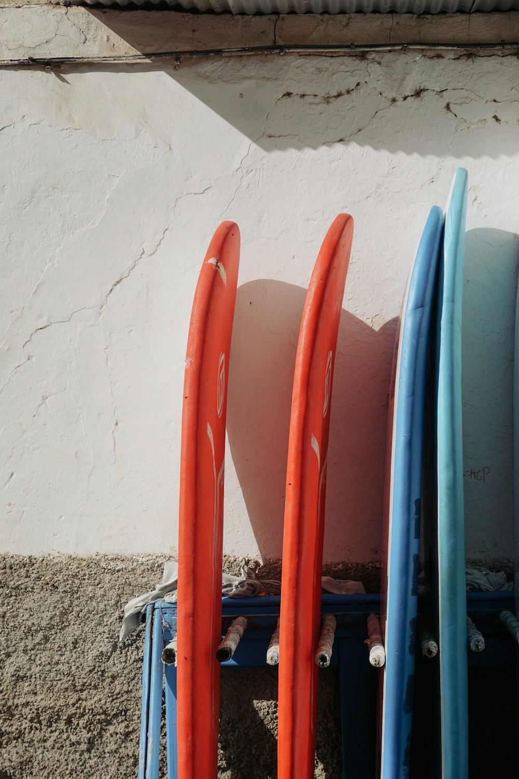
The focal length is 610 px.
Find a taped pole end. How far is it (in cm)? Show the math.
Location: (375, 642)
Edges: (372, 614), (378, 668)
Size in pixels = √((378 - 372)² + (668 - 614)²) = 54 px
True size ≈ 15.0 cm
Distance = focal length × true size / size in pixels = 610 × 15.0 / 54 = 169.4 cm
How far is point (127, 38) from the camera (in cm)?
226.6
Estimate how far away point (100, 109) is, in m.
2.264
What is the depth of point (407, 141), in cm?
219.7
